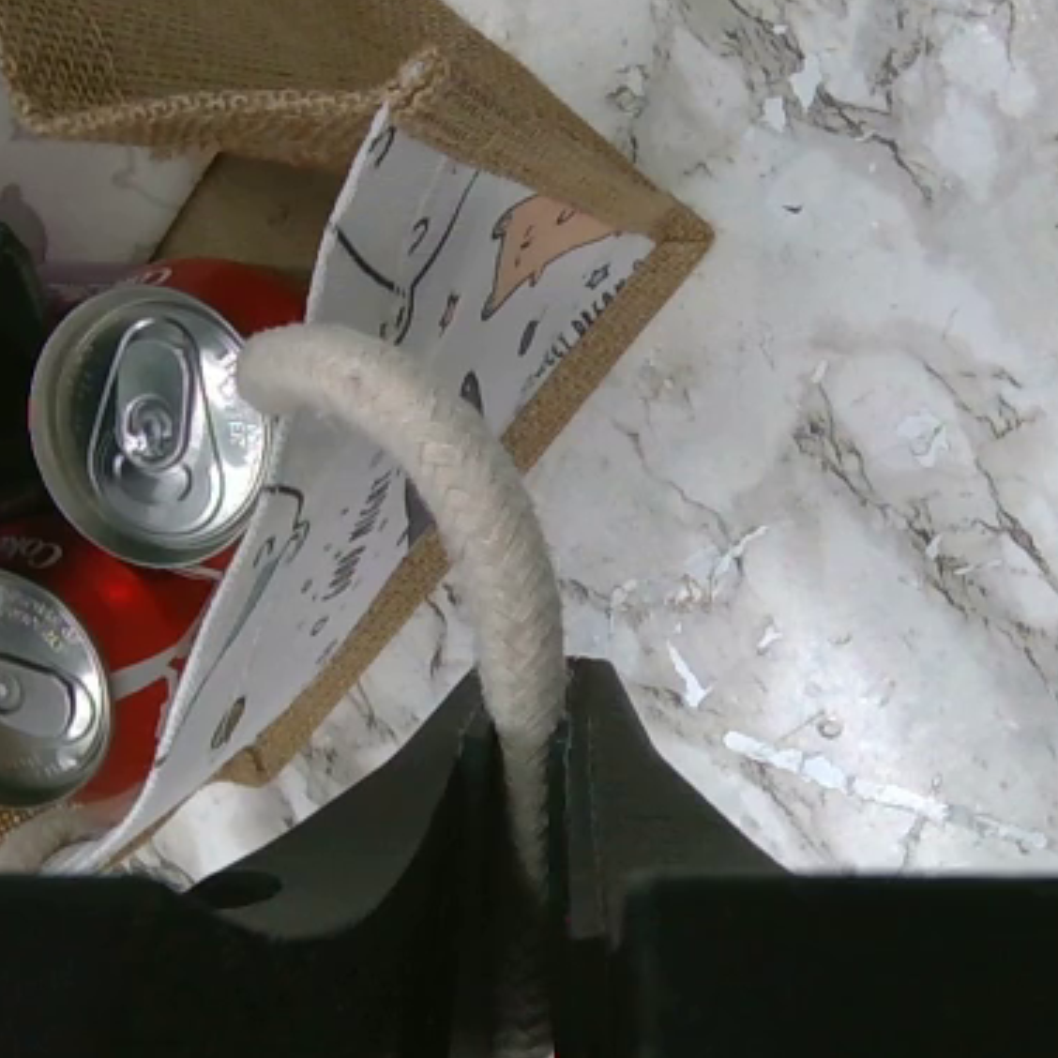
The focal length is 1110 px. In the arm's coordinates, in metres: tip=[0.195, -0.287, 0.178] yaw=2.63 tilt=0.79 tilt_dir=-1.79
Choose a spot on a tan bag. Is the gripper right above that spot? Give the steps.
Tan bag: pixel (167, 1)
Spot straight below the gripper: (727, 546)
Offset right in the picture ≈ -0.078 m
Offset up in the picture ≈ 0.108 m
Picture right, in the arm's axes = (cos(yaw), sin(yaw)) = (cos(2.63), sin(2.63)) = (-0.872, 0.490)
Picture up, in the arm's axes = (-sin(yaw), cos(yaw)) = (-0.490, -0.872)
Move = offset right × picture right + offset up × picture up = -0.078 × (-0.872, 0.490) + 0.108 × (-0.490, -0.872) = (0.015, -0.132) m
Goal = tip + move = (0.195, -0.287) + (0.015, -0.132) = (0.210, -0.419) m
Distance to move = √(0.015² + (-0.132)²) = 0.133 m
Lined up (within 0.02 m)? 0.133 ≥ 0.02, so no
